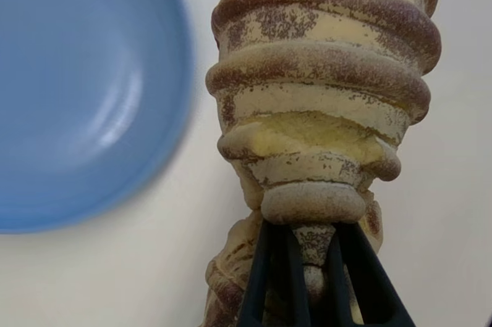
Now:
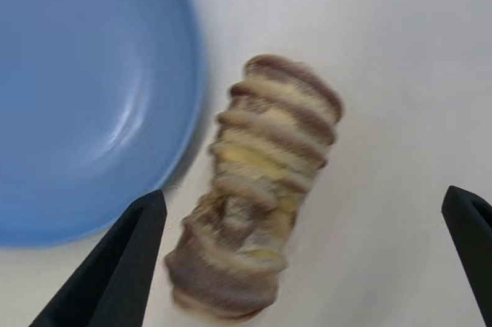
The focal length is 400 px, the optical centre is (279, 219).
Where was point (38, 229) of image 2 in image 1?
[24, 216]
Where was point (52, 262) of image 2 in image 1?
[35, 251]
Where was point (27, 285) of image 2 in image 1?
[9, 274]
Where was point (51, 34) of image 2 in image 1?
[38, 26]
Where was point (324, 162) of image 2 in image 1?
moved
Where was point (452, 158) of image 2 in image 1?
[415, 151]
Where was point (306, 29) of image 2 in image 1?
hidden
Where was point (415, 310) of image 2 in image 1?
hidden
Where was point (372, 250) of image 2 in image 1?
hidden
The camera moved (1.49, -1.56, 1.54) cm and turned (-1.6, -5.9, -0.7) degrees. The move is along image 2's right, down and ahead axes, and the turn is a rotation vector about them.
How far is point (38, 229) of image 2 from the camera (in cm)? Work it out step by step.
Match in image 1: (24, 216)
Lens distortion: small
With the camera's turn undone = (24, 216) rotated by (1.6, 5.9, 0.7) degrees = (79, 203)
Parallax in x = 79 - 38 = 41 px
Pixels from centre = 79 - 279 = -200 px
Depth = (focal length · move right - pixels from centre · move ahead) / parallax = (400 · 1.49 - (-200) · 1.54) / 41 = (596 - (-308)) / 41 = 904 / 41 = 22.0 cm
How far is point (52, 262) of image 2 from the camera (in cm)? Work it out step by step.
Match in image 1: (35, 251)
Lens distortion: small
With the camera's turn undone = (35, 251) rotated by (1.6, 5.9, 0.7) degrees = (88, 236)
Parallax in x = 88 - 52 = 36 px
Pixels from centre = 88 - 279 = -191 px
Depth = (focal length · move right - pixels from centre · move ahead) / parallax = (400 · 1.49 - (-191) · 1.54) / 36 = (596 - (-294.14)) / 36 = 890.14 / 36 = 24.7 cm
